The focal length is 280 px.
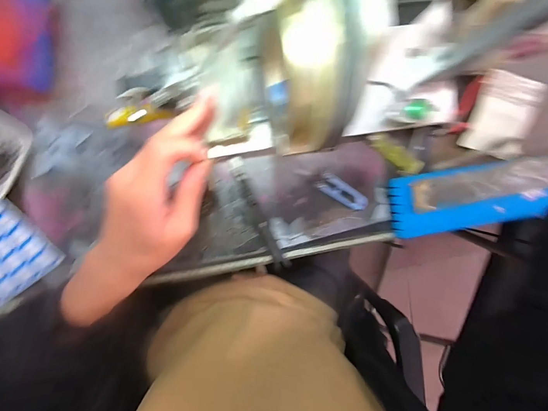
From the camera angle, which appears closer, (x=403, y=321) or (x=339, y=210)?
(x=339, y=210)

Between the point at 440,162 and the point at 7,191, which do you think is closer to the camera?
the point at 7,191

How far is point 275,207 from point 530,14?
28.6 cm

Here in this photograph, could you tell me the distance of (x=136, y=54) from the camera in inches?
13.72

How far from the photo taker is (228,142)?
0.34 metres

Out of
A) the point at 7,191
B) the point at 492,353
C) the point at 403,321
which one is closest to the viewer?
the point at 7,191

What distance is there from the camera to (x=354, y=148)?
1.254ft

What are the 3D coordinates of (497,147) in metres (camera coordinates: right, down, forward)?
(0.310, -0.080, 0.416)

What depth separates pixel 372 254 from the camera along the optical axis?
3.540 feet

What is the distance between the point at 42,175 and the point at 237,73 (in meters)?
0.26

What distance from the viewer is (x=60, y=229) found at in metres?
0.34

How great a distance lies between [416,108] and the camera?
1.135 ft

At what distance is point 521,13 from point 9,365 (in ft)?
1.78

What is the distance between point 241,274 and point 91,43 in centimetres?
38.4

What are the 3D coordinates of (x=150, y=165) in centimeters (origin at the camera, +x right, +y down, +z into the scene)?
(-8.2, -2.6, 18.4)

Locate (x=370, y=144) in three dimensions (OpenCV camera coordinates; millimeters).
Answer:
(127, -80, 384)

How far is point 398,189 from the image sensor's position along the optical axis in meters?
0.39

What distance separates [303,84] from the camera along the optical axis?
184mm

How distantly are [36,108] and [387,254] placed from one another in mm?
1082

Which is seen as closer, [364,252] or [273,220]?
[273,220]

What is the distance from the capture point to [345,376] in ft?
1.14

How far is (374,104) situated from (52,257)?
1.476 feet

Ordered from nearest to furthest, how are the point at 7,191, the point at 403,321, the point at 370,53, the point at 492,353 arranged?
the point at 370,53 → the point at 7,191 → the point at 492,353 → the point at 403,321
